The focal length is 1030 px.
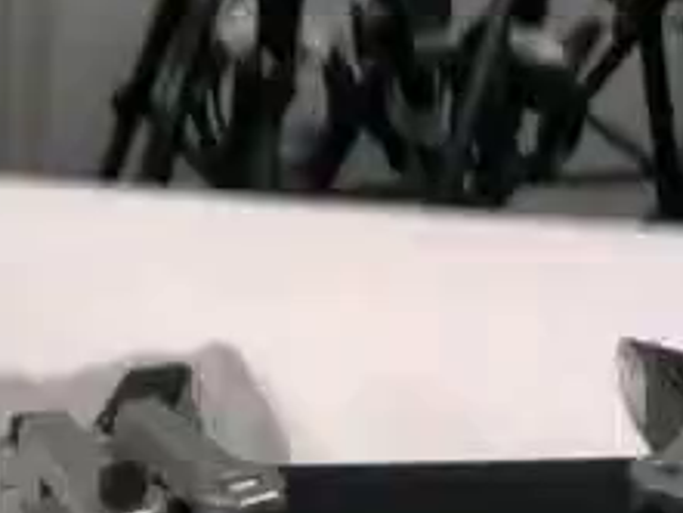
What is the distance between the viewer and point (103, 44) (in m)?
1.280

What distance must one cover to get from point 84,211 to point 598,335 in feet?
0.579

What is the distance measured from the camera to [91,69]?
1285mm

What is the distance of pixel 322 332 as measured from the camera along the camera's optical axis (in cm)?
31.5

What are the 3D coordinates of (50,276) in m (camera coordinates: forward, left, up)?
(0.319, 0.088, -0.005)

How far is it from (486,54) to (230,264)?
2.109 feet

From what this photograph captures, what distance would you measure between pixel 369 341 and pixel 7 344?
0.103 m

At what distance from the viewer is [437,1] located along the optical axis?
0.894m

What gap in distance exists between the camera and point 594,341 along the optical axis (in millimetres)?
330

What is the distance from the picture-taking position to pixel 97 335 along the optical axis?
299 millimetres

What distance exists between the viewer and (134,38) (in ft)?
4.232

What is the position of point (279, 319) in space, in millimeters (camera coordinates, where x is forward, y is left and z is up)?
(317, 18, -19)

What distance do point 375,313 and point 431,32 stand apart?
622 millimetres

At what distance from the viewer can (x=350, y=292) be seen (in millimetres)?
335

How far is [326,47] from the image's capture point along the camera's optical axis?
89.1cm

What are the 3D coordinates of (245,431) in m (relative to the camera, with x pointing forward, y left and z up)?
(0.274, 0.024, -0.045)
